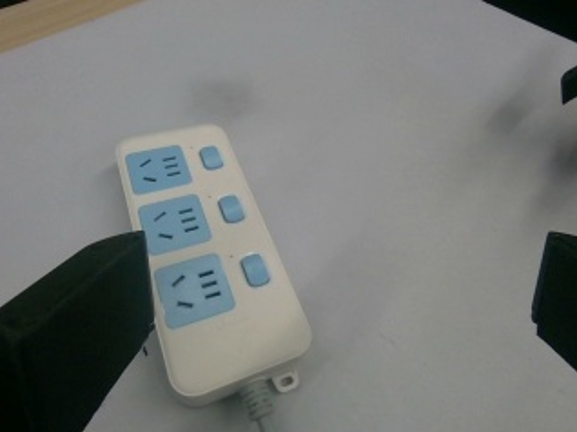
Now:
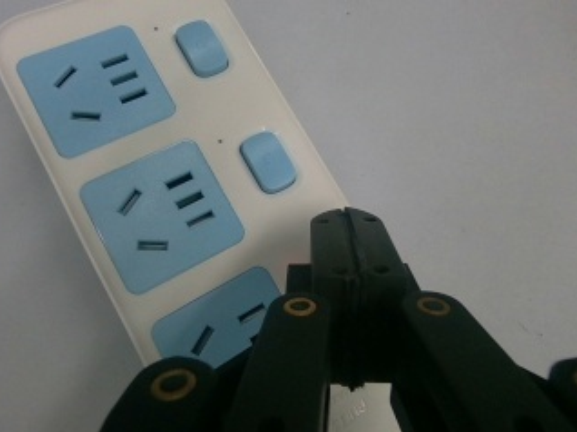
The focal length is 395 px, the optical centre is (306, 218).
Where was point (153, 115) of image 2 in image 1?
[180, 182]
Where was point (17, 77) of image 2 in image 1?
[124, 160]
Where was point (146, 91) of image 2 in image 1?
[179, 172]
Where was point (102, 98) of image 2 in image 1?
[159, 173]
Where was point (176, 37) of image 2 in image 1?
[200, 152]
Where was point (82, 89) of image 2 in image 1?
[151, 168]
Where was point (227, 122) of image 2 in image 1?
[215, 189]
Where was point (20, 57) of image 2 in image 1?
[128, 153]
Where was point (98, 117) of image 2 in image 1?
[155, 180]
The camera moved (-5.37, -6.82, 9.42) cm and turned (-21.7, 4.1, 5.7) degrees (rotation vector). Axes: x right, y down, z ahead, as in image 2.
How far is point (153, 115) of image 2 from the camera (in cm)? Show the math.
In image 1: (180, 182)
Lens distortion: small
With the camera's turn undone = (180, 182) rotated by (21.7, -4.1, -5.7) degrees = (120, 31)
Parallax in y = 31 - 115 = -84 px
Pixels from centre = 31 - 218 = -187 px
Depth = (focal length × move down - pixels from centre × move ahead) / parallax = (395 × (-6.82) - (-187) × 9.42) / (-84) = (-2693.9 - (-1761.54)) / (-84) = -932.36 / (-84) = 11.1 cm
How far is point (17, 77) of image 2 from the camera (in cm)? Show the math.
In image 1: (124, 160)
Lens distortion: small
With the camera's turn undone = (124, 160) rotated by (21.7, -4.1, -5.7) degrees = (46, 8)
Parallax in y = 8 - 77 = -69 px
Pixels from centre = 8 - 218 = -210 px
Depth = (focal length × move down - pixels from centre × move ahead) / parallax = (395 × (-6.82) - (-210) × 9.42) / (-69) = (-2693.9 - (-1978.2)) / (-69) = -715.7 / (-69) = 10.4 cm
